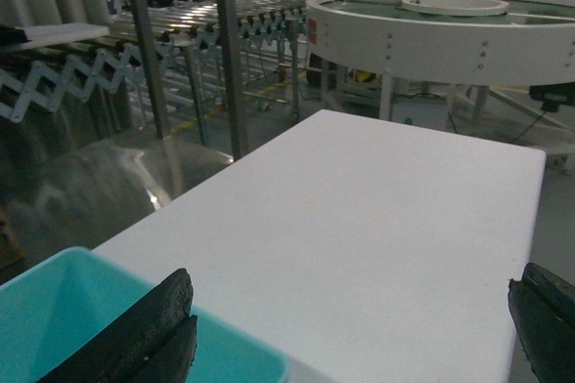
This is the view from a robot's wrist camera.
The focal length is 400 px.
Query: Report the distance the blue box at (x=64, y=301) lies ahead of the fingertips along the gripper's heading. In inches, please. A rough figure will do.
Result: The along-axis distance from the fingertips to the blue box at (x=64, y=301) works out to 6 in.
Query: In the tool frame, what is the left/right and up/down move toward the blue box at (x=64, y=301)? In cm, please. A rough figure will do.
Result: The sideways and vertical offset from the gripper's axis to the blue box at (x=64, y=301) is 23 cm to the left and 19 cm down.
